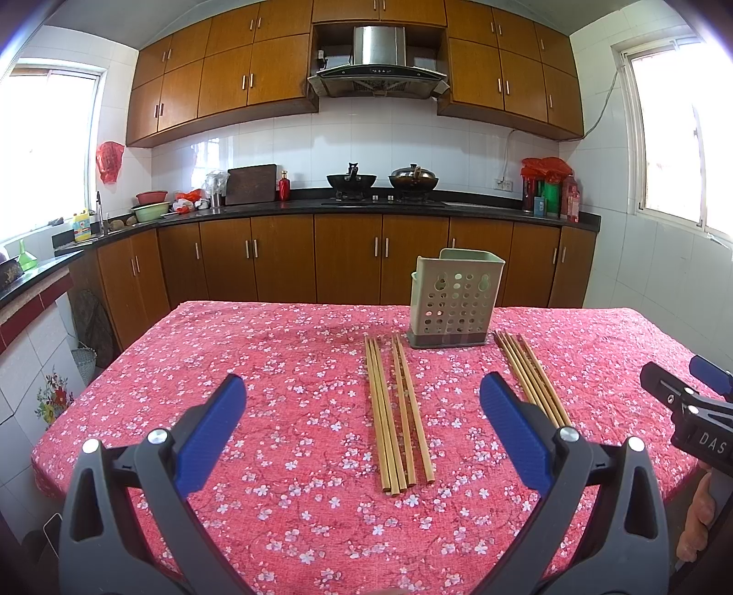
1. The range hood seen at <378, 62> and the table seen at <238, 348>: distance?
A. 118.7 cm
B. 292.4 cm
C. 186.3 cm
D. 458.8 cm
C
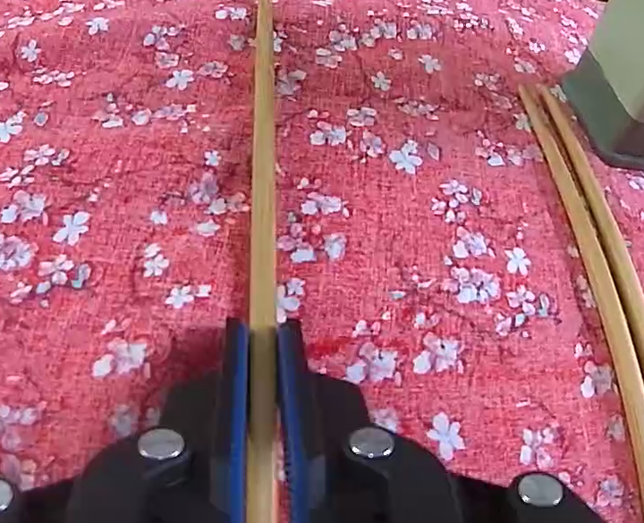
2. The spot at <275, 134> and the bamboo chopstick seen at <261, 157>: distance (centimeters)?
1.5 cm
